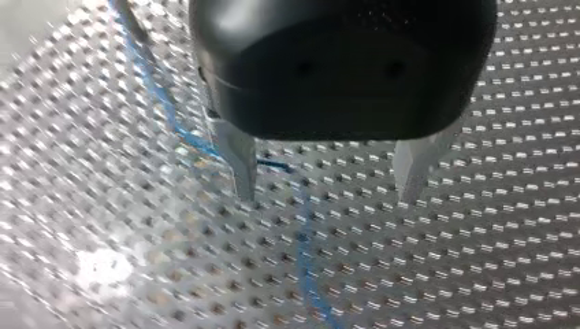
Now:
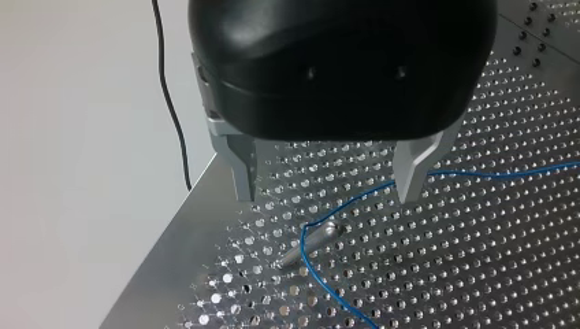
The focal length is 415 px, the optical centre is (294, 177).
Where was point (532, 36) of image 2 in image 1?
out of view
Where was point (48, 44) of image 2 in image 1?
out of view
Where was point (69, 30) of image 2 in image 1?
out of view
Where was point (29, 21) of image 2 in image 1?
out of view
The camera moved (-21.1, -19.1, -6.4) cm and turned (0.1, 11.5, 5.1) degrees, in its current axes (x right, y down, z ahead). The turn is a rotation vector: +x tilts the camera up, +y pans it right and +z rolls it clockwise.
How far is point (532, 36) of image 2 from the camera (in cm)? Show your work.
Match in image 1: out of view, so can't triangulate
Estimated depth ≈ 57.1 cm
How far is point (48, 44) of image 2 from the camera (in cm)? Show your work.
Match in image 1: out of view, so can't triangulate
Estimated depth ≈ 114.0 cm
